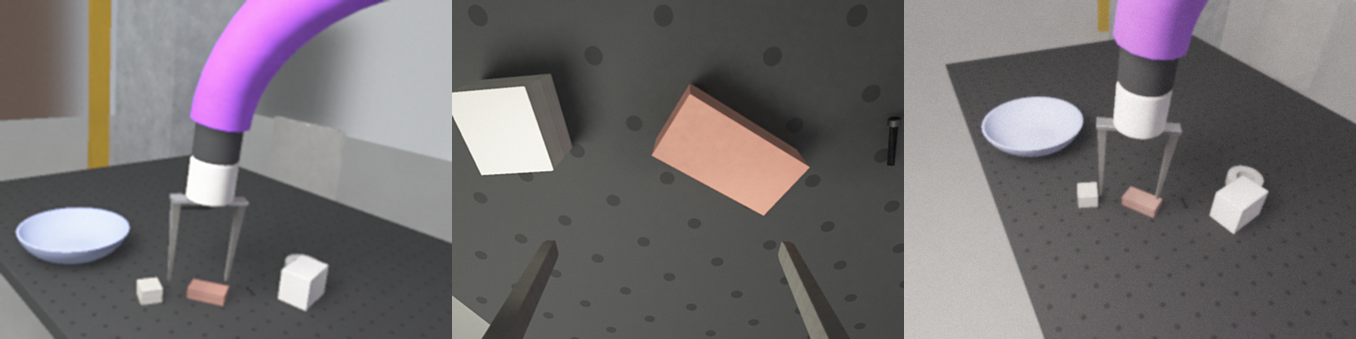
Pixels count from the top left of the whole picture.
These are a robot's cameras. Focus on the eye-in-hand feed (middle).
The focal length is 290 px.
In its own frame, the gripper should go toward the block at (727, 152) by 23 millimeters right and 25 millimeters up.
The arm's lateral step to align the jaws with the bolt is 93 millimeters right.
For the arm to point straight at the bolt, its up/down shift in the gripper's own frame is 26 millimeters up.
